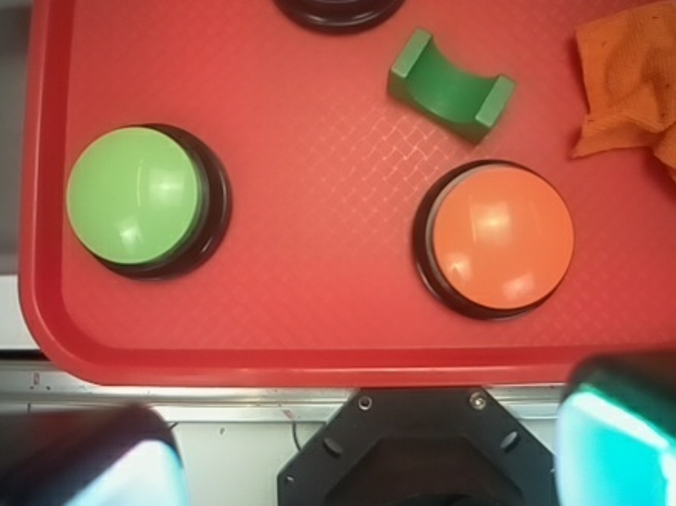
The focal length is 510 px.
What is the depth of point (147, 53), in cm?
28.4
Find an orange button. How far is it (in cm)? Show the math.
Position in the image: (501, 236)
Edges: (502, 165), (502, 308)
Span in pixels = 308 − 165 = 143 px
Real span ≈ 7.1 cm
Distance from the camera = focal length × real span / span in pixels = 510 × 7.1 / 143 = 25.3 cm
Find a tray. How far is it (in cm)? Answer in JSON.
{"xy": [311, 323], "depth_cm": 28.1}
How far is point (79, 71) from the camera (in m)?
0.28
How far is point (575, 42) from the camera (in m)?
0.29
